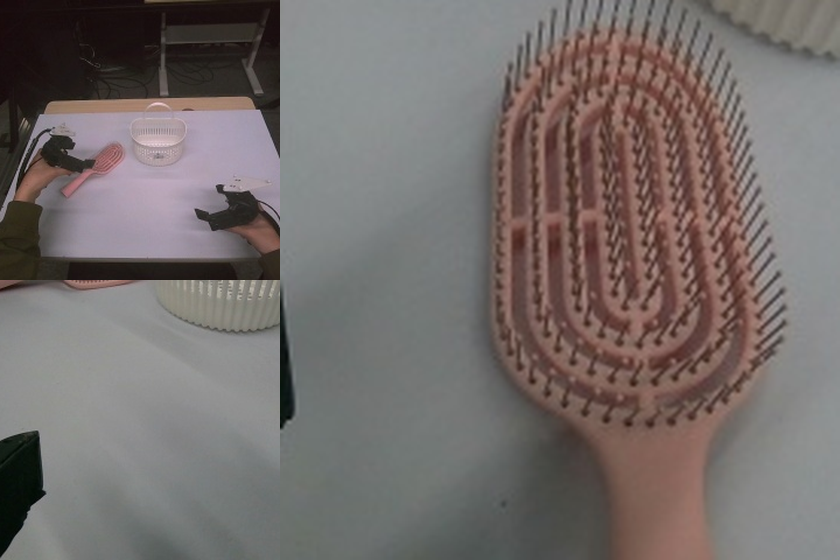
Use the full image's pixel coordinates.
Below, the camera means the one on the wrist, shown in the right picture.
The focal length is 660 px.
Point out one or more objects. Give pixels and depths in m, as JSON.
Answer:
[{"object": "pink brush", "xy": [631, 260], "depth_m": 0.175}]

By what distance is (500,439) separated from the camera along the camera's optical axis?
0.17 metres

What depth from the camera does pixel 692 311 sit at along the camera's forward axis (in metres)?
0.17

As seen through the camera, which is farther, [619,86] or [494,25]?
[494,25]

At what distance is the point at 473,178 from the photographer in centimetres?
19.7

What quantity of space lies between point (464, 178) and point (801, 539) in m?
0.13

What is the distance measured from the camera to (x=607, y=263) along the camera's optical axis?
0.570 ft

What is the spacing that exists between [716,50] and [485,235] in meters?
0.10

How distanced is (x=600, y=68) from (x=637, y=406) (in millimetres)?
102

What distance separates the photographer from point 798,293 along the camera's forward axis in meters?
0.19

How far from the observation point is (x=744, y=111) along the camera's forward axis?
0.21 m

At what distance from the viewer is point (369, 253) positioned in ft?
0.61

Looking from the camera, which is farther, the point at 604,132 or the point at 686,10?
the point at 686,10

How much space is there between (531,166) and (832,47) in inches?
4.38

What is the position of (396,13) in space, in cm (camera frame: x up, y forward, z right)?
(9.2, 22.2, -5.6)

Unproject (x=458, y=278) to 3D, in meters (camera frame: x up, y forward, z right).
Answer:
(0.001, 0.184, -0.028)

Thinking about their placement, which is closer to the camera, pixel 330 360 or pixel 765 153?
pixel 330 360

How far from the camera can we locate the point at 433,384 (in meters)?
0.17
